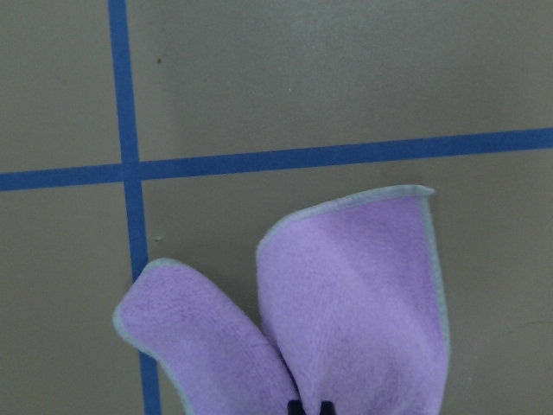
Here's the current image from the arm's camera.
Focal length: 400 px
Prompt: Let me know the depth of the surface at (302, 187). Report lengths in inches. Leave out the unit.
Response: 8.2

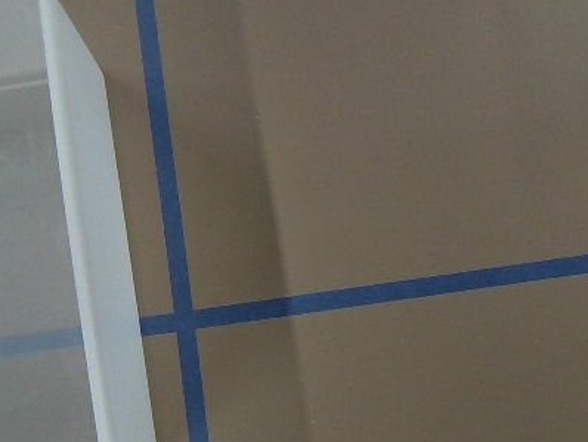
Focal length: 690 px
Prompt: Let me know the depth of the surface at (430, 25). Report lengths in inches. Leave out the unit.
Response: 14.8

